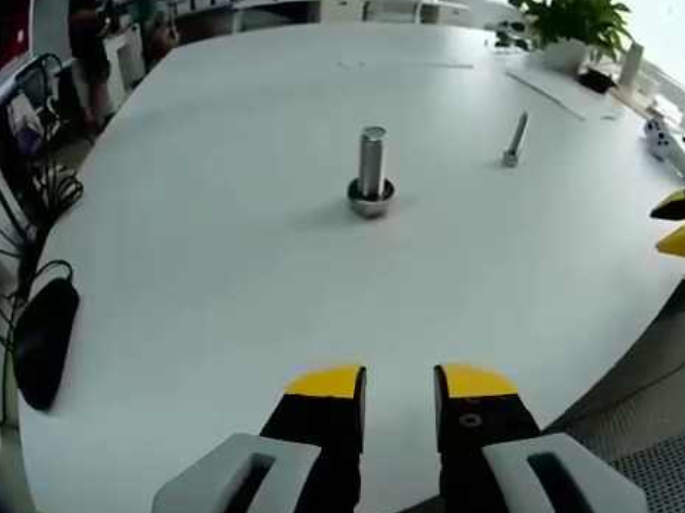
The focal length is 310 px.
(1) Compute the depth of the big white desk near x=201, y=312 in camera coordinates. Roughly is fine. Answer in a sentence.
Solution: The depth of the big white desk near x=201, y=312 is 191 mm.
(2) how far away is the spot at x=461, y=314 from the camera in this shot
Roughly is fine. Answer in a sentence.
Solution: Seen from the camera, the spot at x=461, y=314 lies at a depth of 186 mm.
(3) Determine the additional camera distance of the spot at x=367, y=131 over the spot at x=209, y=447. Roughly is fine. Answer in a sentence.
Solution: Measured from the camera, the spot at x=367, y=131 sits behind the spot at x=209, y=447 by 63 mm.
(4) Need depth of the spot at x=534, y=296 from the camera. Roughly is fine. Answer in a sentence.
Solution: The spot at x=534, y=296 appears at a camera distance of 189 mm.
